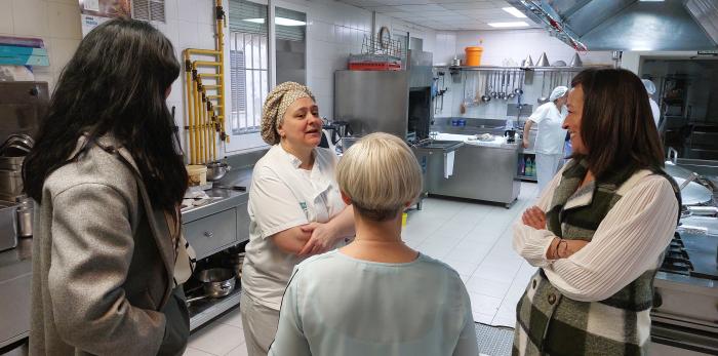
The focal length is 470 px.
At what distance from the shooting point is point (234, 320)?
3006 mm

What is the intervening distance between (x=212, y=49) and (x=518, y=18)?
4370 millimetres

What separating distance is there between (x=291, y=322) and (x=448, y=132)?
7.27 m

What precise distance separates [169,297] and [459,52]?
25.3 ft

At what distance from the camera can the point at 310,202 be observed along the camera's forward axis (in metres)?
1.54

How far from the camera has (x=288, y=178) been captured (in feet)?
5.02

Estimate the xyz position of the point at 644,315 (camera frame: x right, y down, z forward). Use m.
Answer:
(0.81, 0.39, 1.33)

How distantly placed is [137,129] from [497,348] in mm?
2384

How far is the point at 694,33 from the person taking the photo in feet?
8.64

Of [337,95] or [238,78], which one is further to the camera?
[337,95]

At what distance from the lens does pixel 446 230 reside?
4.89 m

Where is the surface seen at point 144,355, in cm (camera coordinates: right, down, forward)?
(-46, 38, 100)

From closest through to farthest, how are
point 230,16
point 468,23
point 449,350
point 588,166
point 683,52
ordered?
point 449,350 → point 588,166 → point 230,16 → point 683,52 → point 468,23

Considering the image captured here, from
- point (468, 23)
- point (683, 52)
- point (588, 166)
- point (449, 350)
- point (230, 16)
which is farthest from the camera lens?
point (468, 23)

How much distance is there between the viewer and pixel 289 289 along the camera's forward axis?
90cm

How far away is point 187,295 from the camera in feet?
9.62

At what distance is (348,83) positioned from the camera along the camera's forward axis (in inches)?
201

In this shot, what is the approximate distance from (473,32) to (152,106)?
761 cm

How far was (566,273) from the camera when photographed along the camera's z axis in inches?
52.1

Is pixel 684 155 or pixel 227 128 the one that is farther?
pixel 684 155

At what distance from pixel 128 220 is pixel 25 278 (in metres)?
1.35

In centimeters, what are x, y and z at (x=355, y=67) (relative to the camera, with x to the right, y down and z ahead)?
(-4, -123, 521)

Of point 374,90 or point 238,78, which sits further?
point 374,90
